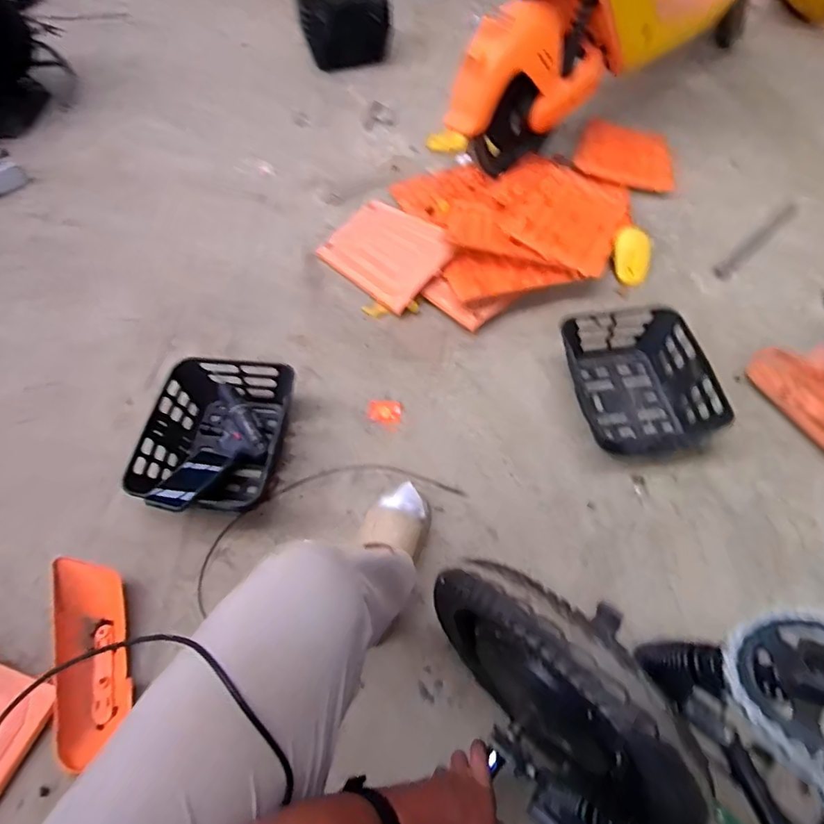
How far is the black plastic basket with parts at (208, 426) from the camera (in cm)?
105.7
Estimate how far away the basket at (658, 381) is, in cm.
113.2
